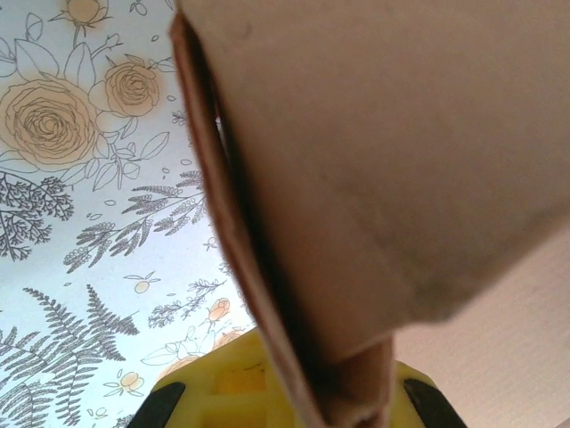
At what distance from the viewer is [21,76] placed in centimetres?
14.8

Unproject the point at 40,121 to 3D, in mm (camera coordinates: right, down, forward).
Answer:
(-113, -42, 156)

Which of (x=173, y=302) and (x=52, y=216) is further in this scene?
(x=173, y=302)

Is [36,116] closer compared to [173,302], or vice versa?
[36,116]

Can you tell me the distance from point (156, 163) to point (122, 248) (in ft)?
0.172

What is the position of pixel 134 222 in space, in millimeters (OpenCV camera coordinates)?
(-88, 5, 199)

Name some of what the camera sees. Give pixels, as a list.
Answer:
- cardboard (374, 160)

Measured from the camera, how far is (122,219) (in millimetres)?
193

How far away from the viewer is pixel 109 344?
0.211m

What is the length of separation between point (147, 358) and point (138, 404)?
36 millimetres

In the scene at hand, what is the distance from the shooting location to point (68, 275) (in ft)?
0.603

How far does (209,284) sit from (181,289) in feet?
0.070

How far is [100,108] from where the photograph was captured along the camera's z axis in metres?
0.170

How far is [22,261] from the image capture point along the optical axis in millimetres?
168

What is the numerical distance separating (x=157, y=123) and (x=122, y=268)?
86 mm

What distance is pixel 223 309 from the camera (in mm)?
263

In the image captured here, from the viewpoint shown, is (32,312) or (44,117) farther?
(32,312)

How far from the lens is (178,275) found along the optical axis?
228 millimetres
